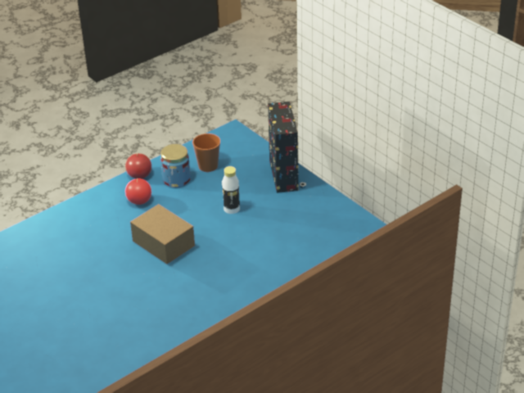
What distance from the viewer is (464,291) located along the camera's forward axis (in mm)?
3394

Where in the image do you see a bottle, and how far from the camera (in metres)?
(231, 191), 3.110 metres

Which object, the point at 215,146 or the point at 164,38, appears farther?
the point at 164,38

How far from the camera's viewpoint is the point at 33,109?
5245 mm

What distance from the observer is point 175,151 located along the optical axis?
10.564 feet

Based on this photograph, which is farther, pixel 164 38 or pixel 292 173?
pixel 164 38

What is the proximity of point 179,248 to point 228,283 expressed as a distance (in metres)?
0.17

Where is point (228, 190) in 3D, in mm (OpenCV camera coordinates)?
(-91, -16, 3109)

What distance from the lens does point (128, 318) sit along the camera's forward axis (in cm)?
285.3

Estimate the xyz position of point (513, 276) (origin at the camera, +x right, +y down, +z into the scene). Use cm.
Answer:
(69.1, 21.9, 320.0)

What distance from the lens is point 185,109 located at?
5212 millimetres

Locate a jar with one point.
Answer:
(175,165)

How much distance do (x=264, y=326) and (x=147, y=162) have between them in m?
0.86

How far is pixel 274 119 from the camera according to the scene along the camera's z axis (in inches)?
124.17

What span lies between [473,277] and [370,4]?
2.718 ft

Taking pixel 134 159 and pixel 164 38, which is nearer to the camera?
pixel 134 159

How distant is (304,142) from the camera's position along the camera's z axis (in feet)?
12.29

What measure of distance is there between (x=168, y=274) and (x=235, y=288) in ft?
0.60

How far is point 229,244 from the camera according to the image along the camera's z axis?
120.43 inches
